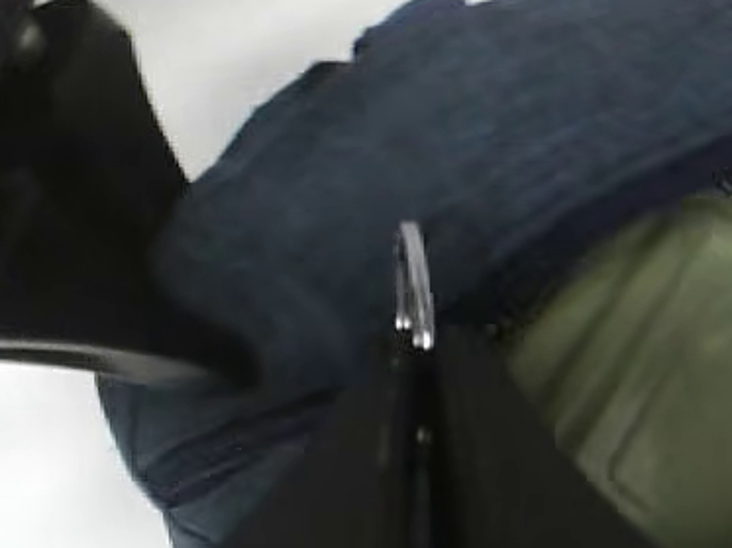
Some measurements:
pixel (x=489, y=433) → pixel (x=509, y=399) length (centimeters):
0.7
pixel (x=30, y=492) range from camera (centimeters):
31.9
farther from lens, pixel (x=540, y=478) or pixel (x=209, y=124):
pixel (x=209, y=124)
